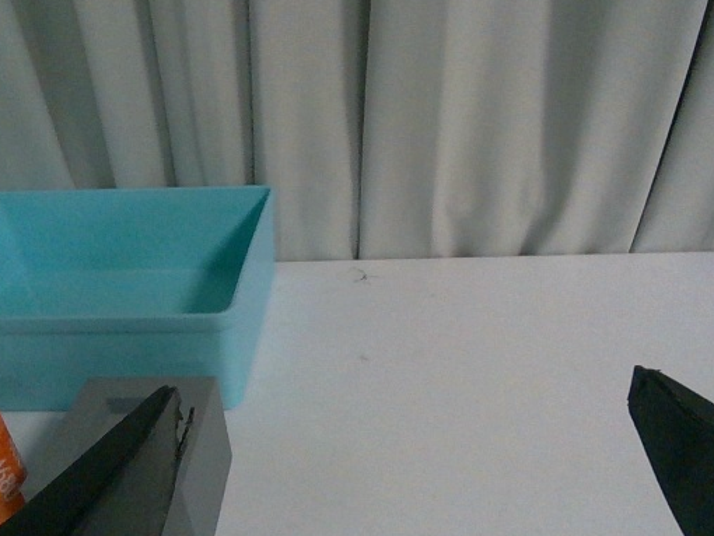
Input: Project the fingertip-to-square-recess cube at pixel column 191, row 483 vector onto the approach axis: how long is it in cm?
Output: 13.5 cm
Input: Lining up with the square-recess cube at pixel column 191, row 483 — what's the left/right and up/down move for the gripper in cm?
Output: 9.2 cm to the left; 19.5 cm down
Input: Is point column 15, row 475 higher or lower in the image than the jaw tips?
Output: lower
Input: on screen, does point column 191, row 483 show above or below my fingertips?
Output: below
